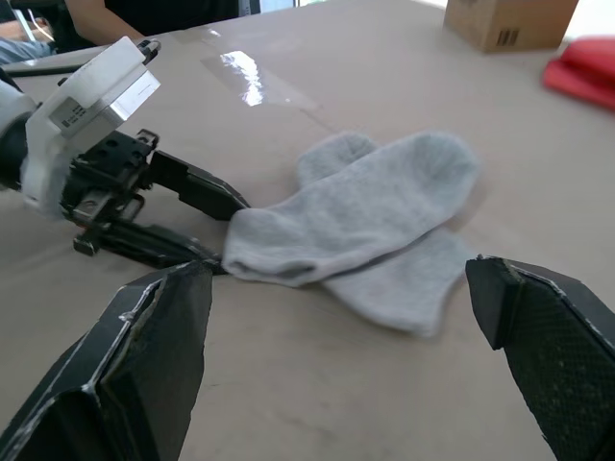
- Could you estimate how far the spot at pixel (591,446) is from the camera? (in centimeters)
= 6.2
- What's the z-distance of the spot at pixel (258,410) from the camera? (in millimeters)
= 161
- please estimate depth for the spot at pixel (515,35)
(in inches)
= 18.0
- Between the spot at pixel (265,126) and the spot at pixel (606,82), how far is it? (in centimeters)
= 34.9
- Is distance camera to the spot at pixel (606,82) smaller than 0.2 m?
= Nope.
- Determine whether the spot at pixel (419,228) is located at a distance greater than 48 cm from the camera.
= Nope.
